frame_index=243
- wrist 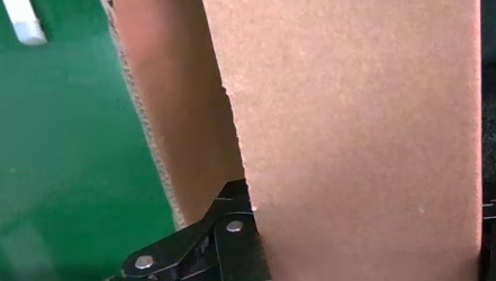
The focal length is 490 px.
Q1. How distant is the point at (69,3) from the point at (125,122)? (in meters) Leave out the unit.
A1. 0.33

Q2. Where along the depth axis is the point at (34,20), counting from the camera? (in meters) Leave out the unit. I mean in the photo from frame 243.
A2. 1.33

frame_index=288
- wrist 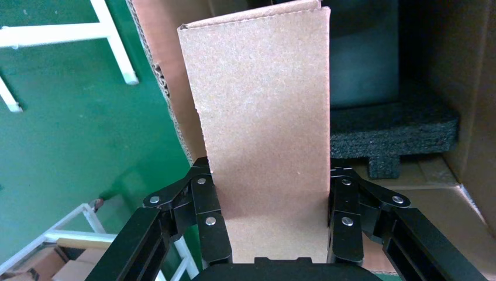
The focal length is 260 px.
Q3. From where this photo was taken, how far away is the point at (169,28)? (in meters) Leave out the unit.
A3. 0.23

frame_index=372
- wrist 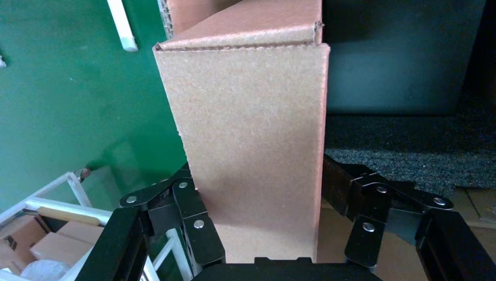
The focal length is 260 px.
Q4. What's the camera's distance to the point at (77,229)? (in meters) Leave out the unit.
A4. 1.15

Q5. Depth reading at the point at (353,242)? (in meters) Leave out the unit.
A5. 0.09

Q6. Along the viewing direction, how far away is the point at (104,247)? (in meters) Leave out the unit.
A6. 0.09

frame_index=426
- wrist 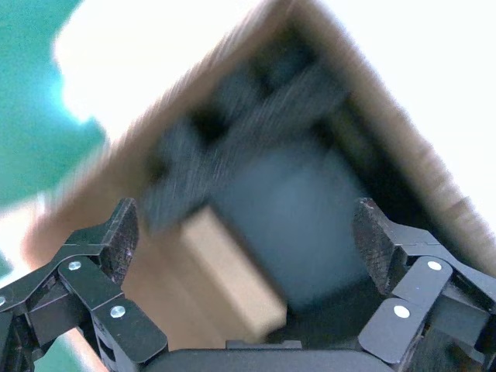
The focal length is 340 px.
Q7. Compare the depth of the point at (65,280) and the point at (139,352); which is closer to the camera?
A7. point at (139,352)

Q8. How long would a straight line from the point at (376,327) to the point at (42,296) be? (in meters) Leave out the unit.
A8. 0.09

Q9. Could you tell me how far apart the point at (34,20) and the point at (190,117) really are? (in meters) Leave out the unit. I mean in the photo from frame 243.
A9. 1.17

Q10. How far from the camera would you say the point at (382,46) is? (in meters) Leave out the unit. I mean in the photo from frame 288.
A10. 0.36

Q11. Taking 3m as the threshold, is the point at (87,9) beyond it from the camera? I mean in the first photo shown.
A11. nope

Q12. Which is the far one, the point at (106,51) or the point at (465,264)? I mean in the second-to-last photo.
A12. point at (106,51)

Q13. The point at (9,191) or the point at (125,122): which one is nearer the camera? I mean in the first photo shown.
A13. point at (125,122)

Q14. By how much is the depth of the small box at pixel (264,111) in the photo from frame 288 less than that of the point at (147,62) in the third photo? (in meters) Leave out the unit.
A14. 1.09

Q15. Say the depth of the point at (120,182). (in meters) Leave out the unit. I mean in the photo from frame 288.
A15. 1.80

